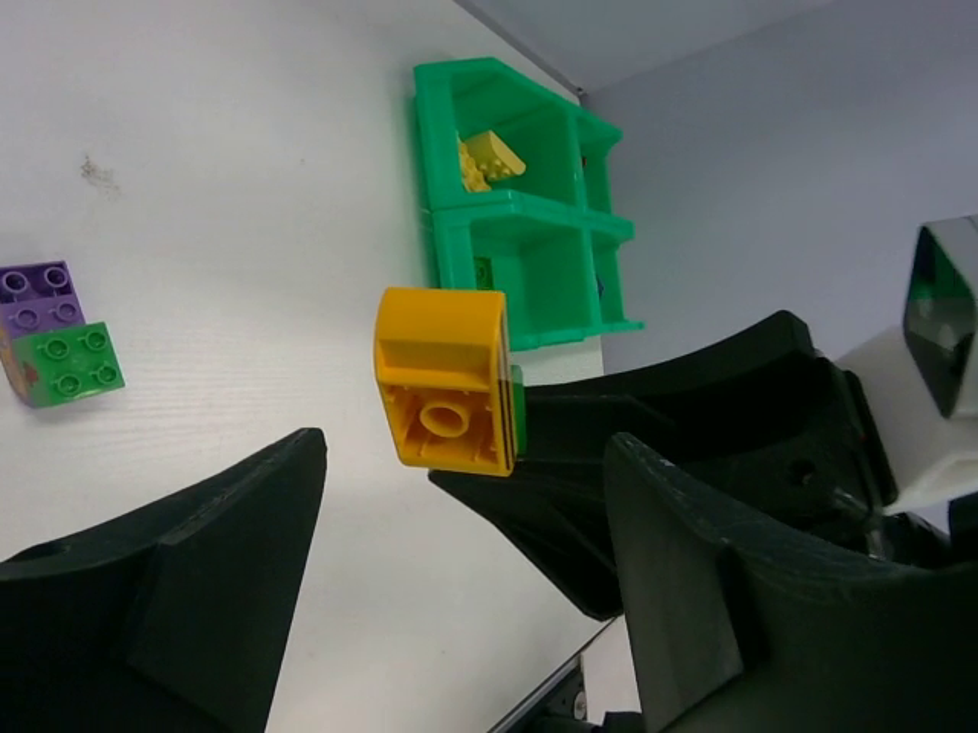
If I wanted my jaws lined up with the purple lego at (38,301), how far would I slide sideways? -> 0.192 m left
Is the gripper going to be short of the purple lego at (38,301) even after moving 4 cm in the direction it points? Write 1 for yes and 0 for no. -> 1
